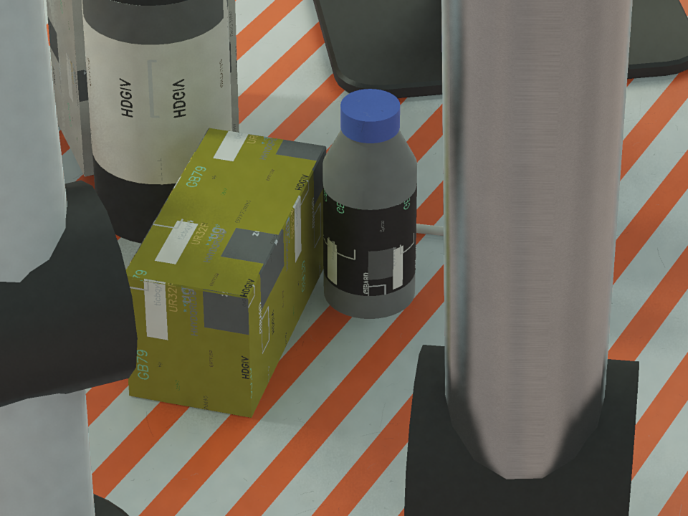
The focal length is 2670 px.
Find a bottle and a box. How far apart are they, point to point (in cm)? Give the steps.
Bottle: pixel (370, 210), depth ≈ 134.8 cm
Box: pixel (227, 271), depth ≈ 129.5 cm
Gap across the image ≈ 7.6 cm
Depth gap = 134.8 - 129.5 = 5.3 cm
Distance = sqrt(gap across the image^2 + depth gap^2) = sqrt(7.6^2 + 5.3^2) = 9.3 cm
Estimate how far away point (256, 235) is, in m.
1.320
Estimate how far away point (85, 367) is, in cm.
108.9
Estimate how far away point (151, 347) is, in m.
1.314
